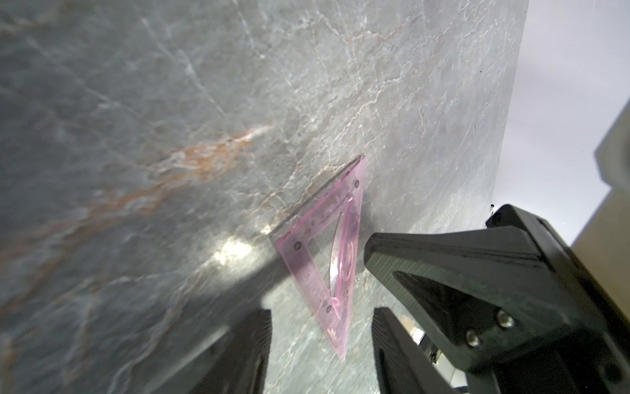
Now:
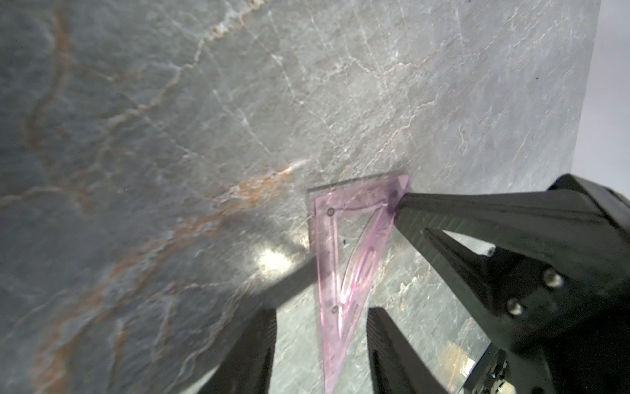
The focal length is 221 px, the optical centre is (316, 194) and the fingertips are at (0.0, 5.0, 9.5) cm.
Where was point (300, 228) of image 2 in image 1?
[262, 206]
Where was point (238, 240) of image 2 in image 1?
[185, 221]
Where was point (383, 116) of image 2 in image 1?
[351, 86]
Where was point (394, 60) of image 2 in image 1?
[363, 27]
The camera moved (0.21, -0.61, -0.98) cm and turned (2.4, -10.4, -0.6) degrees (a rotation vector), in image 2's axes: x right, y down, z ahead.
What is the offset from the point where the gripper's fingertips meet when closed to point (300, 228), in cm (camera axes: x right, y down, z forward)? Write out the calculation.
In image 1: (262, 206)
Lens distortion: small, but non-square pixels can throw off triangulation
Estimated depth ~ 9.7 cm
Right of the camera = (x - centre x) * depth / focal length = (300 - 316) * 9.7 / 221 = -0.7 cm
Down from the camera = (y - centre y) * depth / focal length = (228 - 194) * 9.7 / 221 = 1.5 cm
Offset = (right, down, depth) - fingertips = (-0.7, 1.5, 9.7) - (0.0, 5.0, 9.5) = (-0.7, -3.5, 0.2) cm
If I closed now, would that point be between the fingertips? no
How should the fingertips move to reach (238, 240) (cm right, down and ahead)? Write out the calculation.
In image 1: (185, 221)
Lens distortion: small
With the camera's turn undone = (185, 221) rotated by (-2.4, 10.4, 0.6) degrees = (234, 227)
Parallax in y = 227 - 240 = -13 px
Pixels from centre = 227 - 194 = 33 px
Depth = (focal length * move down - pixels from centre * move ahead) / parallax = (221 * (-0.61) - 33 * (-0.98)) / (-13) = (-134.81 - (-32.34)) / (-13) = -102.47 / (-13) = 7.9 cm
Right of the camera = (x - centre x) * depth / focal length = (238 - 316) * 7.9 / 221 = -2.8 cm
Down from the camera = (y - centre y) * depth / focal length = (240 - 194) * 7.9 / 221 = 1.6 cm
Offset = (right, down, depth) - fingertips = (-2.8, 1.6, 7.9) - (0.0, 5.0, 9.5) = (-2.8, -3.4, -1.6) cm
If I closed now, would that point be between the fingertips? no
